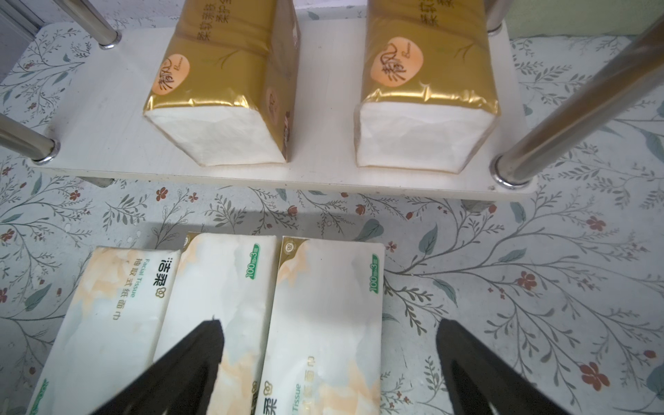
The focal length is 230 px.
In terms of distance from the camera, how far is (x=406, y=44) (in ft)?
0.445

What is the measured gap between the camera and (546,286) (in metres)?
0.215

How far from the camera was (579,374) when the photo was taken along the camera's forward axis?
19.2 centimetres

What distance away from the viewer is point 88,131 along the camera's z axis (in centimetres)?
25.9

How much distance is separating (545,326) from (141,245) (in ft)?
1.394

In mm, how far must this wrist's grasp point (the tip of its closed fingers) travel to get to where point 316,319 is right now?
85

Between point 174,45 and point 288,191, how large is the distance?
15.8 cm

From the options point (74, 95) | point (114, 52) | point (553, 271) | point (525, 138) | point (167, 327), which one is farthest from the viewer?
point (114, 52)

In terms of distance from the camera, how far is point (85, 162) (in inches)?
9.58

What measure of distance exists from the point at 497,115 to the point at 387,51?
0.071 metres

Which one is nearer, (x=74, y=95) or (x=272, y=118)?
(x=272, y=118)

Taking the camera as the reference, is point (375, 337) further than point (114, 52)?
No

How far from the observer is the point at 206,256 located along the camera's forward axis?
0.204 meters

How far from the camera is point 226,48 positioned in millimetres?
160

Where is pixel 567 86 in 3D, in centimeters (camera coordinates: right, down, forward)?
(29.3, -13.4, 28.3)

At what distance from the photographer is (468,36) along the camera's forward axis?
137mm

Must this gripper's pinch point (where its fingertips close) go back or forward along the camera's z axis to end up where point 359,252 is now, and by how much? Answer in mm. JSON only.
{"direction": "forward", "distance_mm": 94}

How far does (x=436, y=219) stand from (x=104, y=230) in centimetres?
39.7

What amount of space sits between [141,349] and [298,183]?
17.6cm

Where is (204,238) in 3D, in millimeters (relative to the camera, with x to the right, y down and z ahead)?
(-113, 29, 212)

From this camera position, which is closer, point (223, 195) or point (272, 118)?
point (272, 118)

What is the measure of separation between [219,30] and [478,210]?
0.275 metres

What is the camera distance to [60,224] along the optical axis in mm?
299

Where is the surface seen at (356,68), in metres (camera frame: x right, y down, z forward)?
(0.029, -0.132, 0.244)

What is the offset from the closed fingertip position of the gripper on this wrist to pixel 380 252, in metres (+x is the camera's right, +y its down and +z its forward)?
(0.042, -0.013, 0.096)

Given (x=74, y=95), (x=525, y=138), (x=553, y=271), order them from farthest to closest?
1. (x=74, y=95)
2. (x=553, y=271)
3. (x=525, y=138)

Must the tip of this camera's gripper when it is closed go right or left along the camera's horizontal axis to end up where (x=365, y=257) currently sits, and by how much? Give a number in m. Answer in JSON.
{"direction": "right", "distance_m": 0.029}
